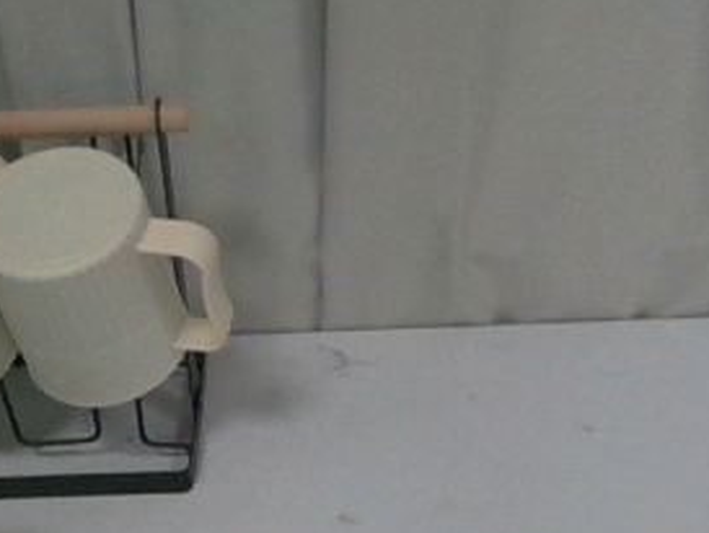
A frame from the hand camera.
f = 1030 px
Find the distance between the cup at pixel (x=68, y=241) and the camera.
Answer: 41.4cm
the cup at pixel (x=68, y=241), width
Answer: 8.9cm
